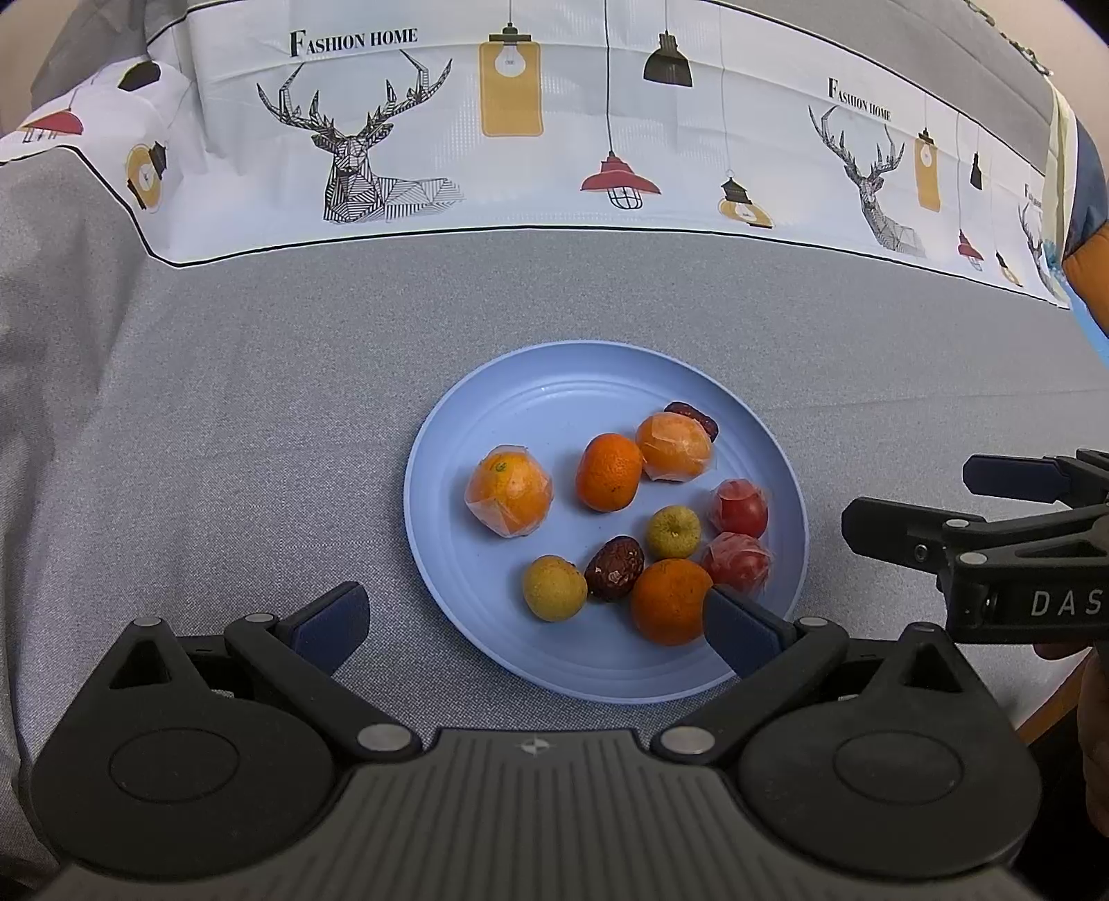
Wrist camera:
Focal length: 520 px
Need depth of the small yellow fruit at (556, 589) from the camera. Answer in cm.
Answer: It's 20.5 centimeters away.
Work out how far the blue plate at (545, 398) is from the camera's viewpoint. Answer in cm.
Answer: Estimated at 28.3 centimeters.
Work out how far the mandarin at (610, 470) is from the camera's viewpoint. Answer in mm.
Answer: Roughly 232 millimeters.
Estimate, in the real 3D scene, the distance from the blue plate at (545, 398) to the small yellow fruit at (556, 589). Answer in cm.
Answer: 11.7 centimeters or so.
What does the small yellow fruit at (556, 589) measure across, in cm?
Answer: 2.8 centimeters
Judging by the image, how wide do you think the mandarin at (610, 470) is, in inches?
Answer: The mandarin at (610, 470): about 1.2 inches.
